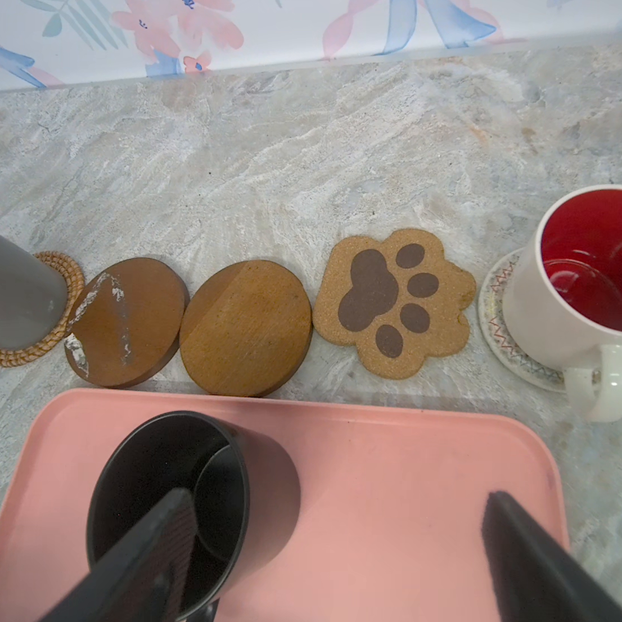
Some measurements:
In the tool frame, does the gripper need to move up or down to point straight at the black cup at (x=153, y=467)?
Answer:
To aim directly at the black cup at (x=153, y=467), the end effector must shift, in its own frame, down.
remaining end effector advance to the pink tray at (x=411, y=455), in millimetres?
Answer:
Moving straight along its axis, the tool tip reaches the level of the pink tray at (x=411, y=455) after 119 mm.
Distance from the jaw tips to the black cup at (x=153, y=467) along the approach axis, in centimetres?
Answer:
For the fingertips to be even with the black cup at (x=153, y=467), the arm must advance 9.0 cm.
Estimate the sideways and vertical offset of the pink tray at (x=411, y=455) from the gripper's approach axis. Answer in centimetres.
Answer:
The alignment correction needed for the pink tray at (x=411, y=455) in gripper coordinates is 5.2 cm right and 11.5 cm down.
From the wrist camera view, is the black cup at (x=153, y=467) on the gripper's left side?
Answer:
yep
